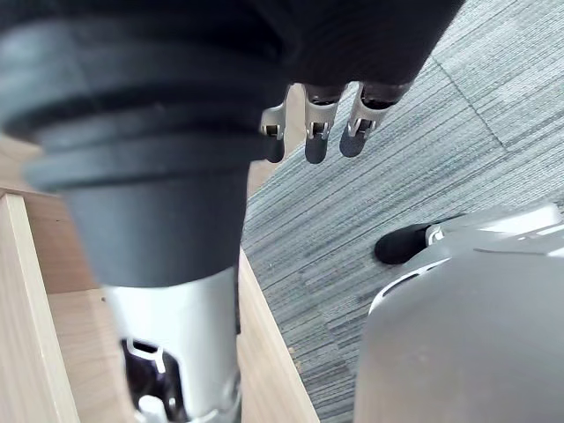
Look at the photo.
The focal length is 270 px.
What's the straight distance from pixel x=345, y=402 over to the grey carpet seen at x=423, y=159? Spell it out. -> Fifty-four centimetres
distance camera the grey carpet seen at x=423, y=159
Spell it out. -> Fifty-four centimetres
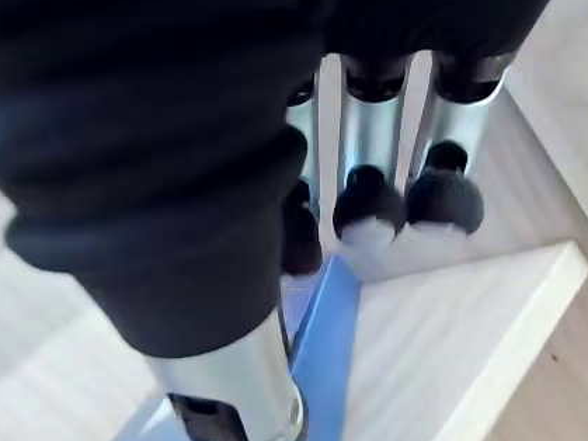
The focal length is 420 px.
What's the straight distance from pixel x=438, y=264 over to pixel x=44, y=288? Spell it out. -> Thirty-five centimetres
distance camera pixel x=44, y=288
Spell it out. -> Thirty-nine centimetres
